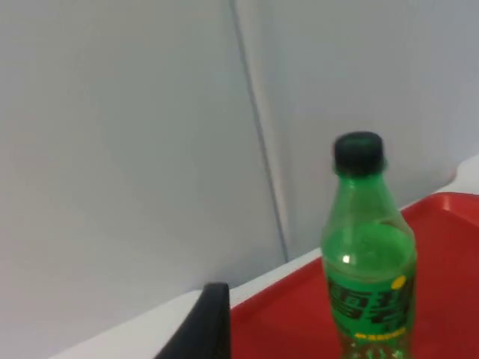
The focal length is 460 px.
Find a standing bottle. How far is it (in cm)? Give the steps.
Position in the image: (366, 246)
Edge pixels: (322, 245), (415, 245)
Apparent size = 415 - 322 = 93 px
Actual size ≈ 5.9 cm
Distance = focal length × actual size / apparent size = 460 × 5.9 / 93 = 29.2 cm
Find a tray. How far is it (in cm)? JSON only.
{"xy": [449, 246], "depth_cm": 52.1}
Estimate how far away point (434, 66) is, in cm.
55.3
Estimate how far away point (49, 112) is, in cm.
38.9
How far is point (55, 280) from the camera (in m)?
0.464
